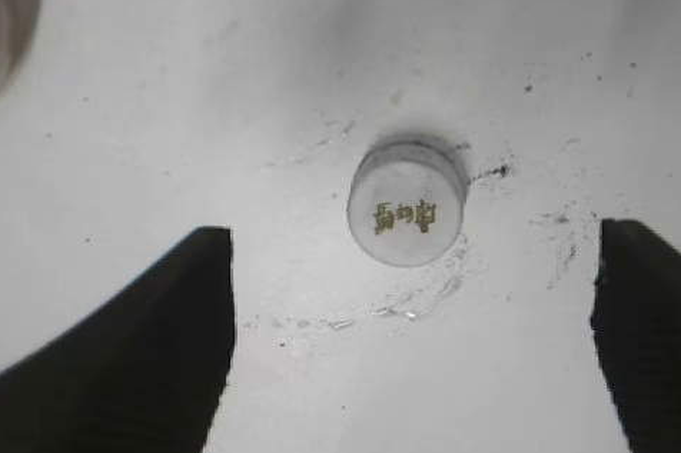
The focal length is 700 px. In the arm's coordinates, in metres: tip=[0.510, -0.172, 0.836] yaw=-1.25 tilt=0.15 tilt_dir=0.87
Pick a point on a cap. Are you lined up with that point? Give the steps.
Cap: pixel (408, 206)
Going straight down, the gripper lands at: (429, 175)
Error right in the image ≈ -0.005 m
Error up in the image ≈ -0.008 m
Image right, in the arm's axes = (cos(yaw), sin(yaw)) = (cos(-1.25), sin(-1.25)) = (0.315, -0.949)
Image up, in the arm's axes = (-sin(yaw), cos(yaw)) = (0.949, 0.315)
Move = error right · image right + error up · image up = -0.005 · (0.315, -0.949) + (-0.008) · (0.949, 0.315) = (-0.009, 0.002) m
Goal = tip + move = (0.510, -0.172) + (-0.009, 0.002) = (0.501, -0.170) m
Length of the move = √((-0.009)² + 0.002²) = 0.009 m
Lined up (within 0.02 m)? 0.009 < 0.02, so yes
